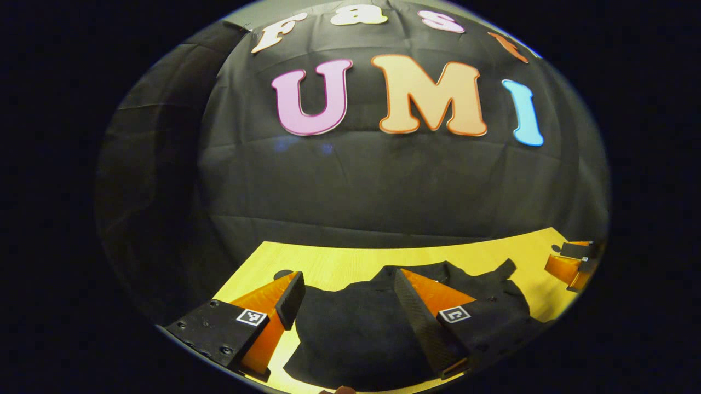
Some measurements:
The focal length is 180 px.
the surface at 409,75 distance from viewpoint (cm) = 36
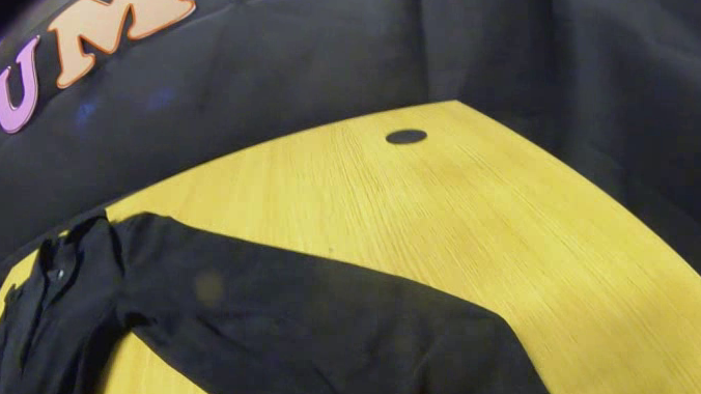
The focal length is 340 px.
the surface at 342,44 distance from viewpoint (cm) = 58
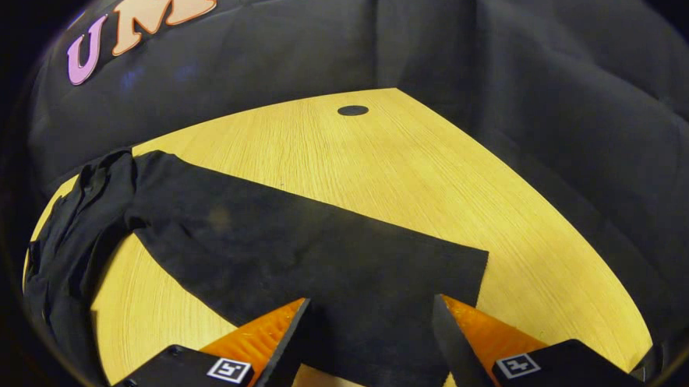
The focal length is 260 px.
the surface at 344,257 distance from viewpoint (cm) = 18
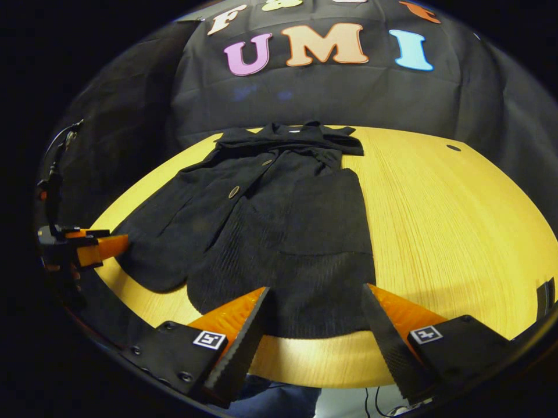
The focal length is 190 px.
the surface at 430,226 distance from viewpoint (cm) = 18
